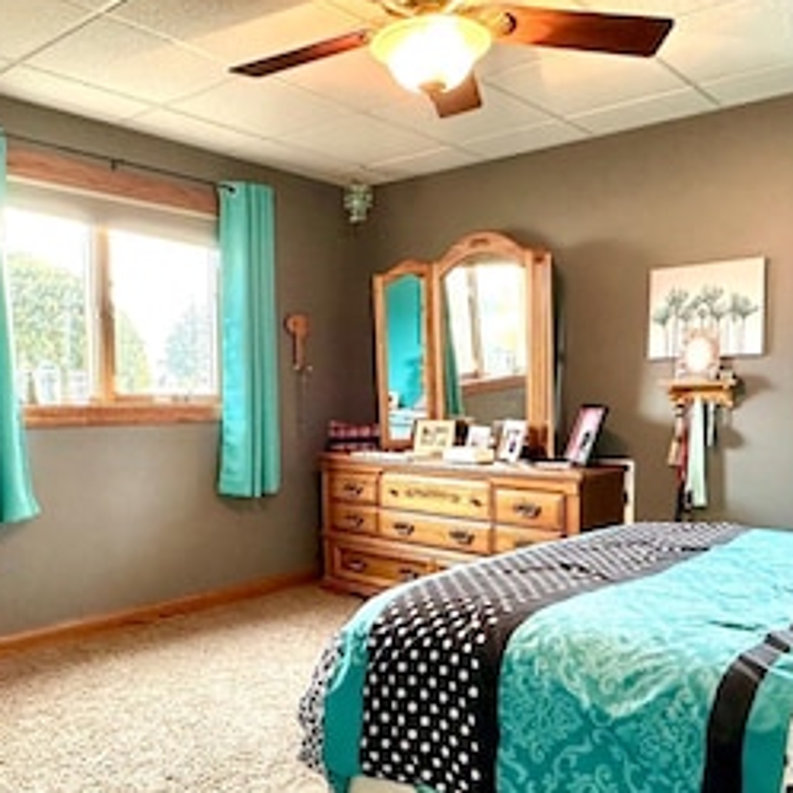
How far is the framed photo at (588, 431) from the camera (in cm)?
396.9
